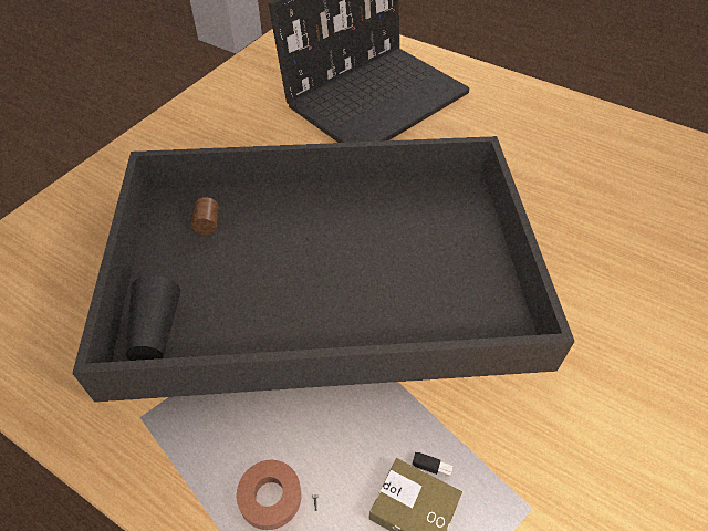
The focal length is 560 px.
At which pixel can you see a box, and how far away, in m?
[414, 501], 0.614 m

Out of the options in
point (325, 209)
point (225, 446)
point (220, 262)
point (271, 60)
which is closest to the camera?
point (225, 446)

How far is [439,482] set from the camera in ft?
2.06

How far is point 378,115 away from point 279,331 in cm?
50.5

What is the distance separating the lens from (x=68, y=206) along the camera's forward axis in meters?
0.93

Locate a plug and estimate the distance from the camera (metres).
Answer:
[431,465], 0.652 metres

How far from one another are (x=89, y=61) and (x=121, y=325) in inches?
82.84

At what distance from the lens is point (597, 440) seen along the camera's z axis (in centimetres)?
68.8

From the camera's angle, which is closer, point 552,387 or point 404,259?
point 552,387

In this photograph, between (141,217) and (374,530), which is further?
(141,217)

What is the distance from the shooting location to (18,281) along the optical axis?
0.83 metres

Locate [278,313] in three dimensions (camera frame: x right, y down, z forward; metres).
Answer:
(-0.107, 0.068, 0.798)

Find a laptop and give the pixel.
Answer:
[354, 69]

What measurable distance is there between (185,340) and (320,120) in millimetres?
509

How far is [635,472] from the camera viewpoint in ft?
2.18

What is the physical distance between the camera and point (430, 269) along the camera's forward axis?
85.2 centimetres

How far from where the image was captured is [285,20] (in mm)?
1005

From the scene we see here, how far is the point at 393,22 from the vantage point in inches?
46.61

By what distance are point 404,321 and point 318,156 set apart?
32.0 centimetres

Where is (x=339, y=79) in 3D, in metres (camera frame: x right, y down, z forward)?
(-0.031, -0.382, 1.155)
